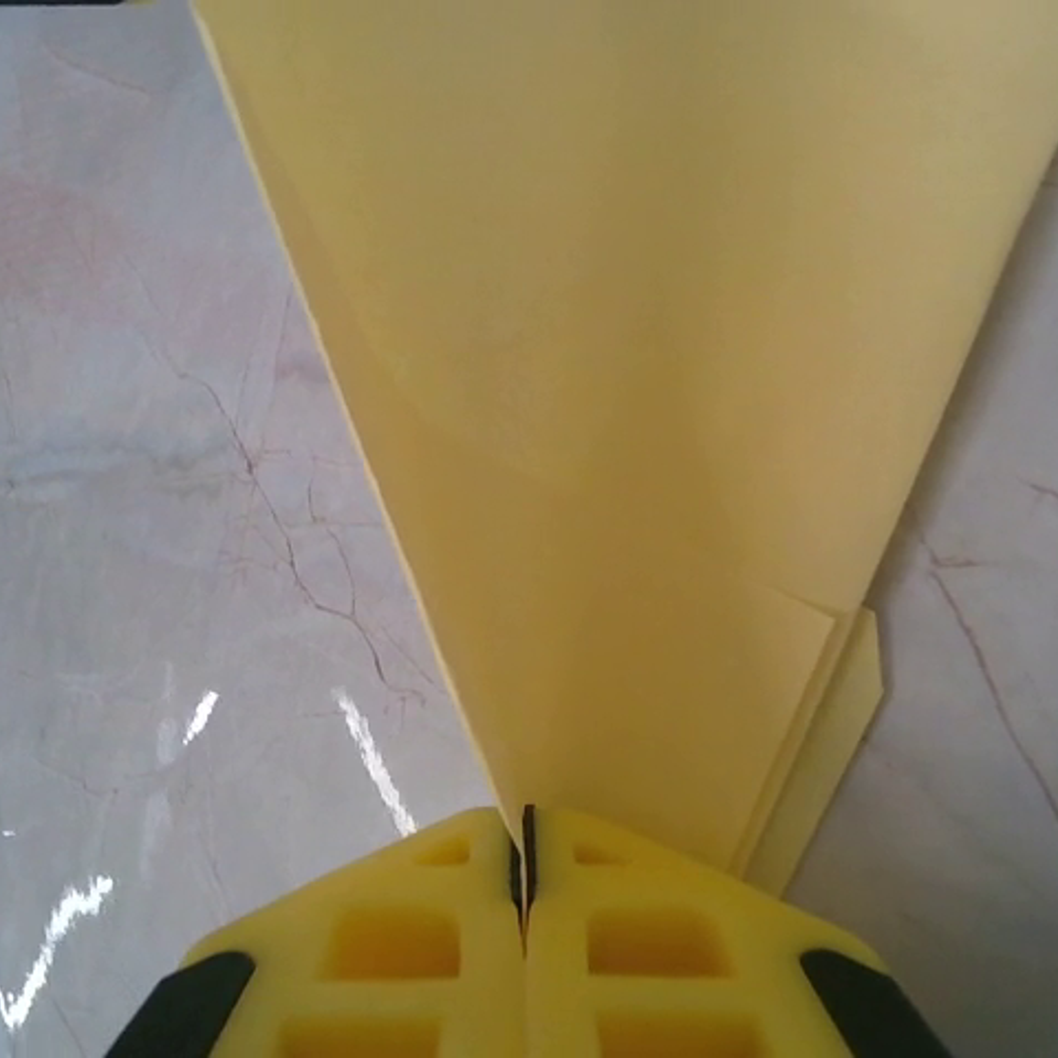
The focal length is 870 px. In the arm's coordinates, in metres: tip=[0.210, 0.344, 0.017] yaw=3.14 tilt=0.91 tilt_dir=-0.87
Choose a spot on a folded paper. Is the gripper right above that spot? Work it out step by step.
Folded paper: pixel (677, 397)
Spot straight below the gripper: (575, 847)
Error right in the image ≈ 0.019 m
Error up in the image ≈ 0.048 m
Image right, in the arm's axes = (cos(yaw), sin(yaw)) = (cos(3.14), sin(3.14)) = (-1.000, 0.002)
Image up, in the arm's axes = (-sin(yaw), cos(yaw)) = (-0.002, -1.000)
Move = error right · image right + error up · image up = 0.019 · (-1.000, 0.002) + 0.048 · (-0.002, -1.000) = (-0.019, -0.048) m
New position = tip + move = (0.210, 0.344) + (-0.019, -0.048) = (0.191, 0.296) m
Length of the move = √((-0.019)² + (-0.048)²) = 0.052 m
Lined up (within 0.02 m)? 0.052 ≥ 0.02, so no
